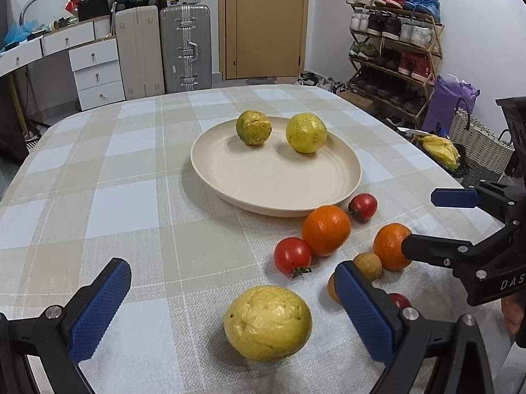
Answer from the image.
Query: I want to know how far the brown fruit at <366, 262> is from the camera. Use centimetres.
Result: 19.0
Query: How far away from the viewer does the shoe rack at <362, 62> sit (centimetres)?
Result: 184.0
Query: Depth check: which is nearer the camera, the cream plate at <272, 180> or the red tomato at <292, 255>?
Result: red tomato
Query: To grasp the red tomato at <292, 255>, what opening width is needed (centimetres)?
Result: 3.5
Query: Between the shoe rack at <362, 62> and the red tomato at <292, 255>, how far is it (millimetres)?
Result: 2387
